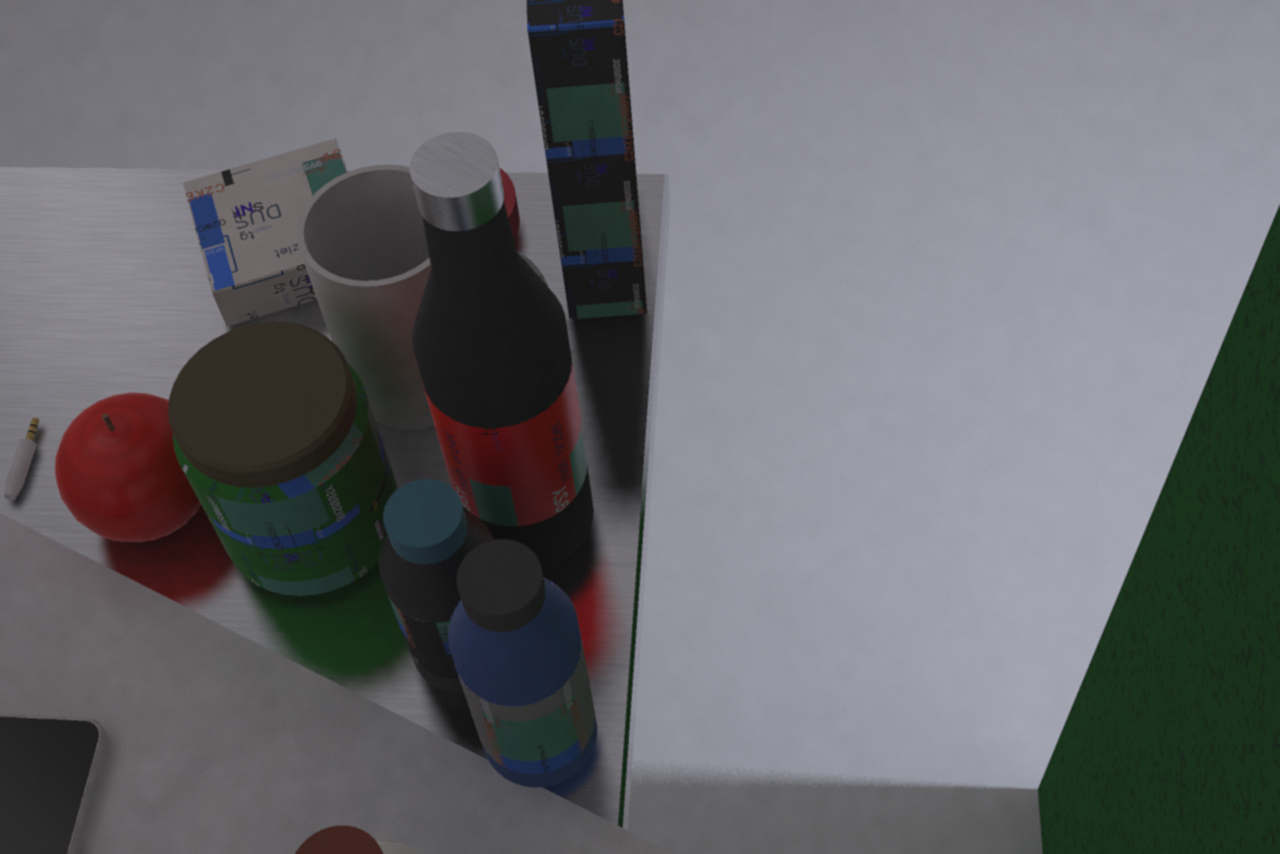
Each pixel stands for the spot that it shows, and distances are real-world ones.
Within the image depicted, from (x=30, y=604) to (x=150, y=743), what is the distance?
0.311ft

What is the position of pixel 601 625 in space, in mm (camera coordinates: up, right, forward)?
(-87, -17, 703)

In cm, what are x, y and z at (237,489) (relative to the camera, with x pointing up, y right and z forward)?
(-2.5, -16.1, 64.7)

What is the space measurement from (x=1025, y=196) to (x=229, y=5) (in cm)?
111.5

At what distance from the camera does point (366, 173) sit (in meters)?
0.714

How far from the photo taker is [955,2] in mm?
2165

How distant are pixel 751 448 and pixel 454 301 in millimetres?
1221

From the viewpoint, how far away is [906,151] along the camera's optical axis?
6.628ft

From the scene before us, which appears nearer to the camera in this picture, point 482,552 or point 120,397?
point 482,552

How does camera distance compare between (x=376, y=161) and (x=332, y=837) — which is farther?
(x=376, y=161)

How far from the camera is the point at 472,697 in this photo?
605mm

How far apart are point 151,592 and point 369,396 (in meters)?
0.131

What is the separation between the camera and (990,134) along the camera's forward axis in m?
2.029

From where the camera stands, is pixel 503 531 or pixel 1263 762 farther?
pixel 1263 762

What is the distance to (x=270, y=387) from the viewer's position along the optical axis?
0.654m

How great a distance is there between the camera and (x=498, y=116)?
2.091 meters

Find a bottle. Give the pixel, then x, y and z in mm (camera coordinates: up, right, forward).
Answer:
(496, 359), at (25, -53, 597)

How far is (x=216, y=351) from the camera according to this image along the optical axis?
66.6cm
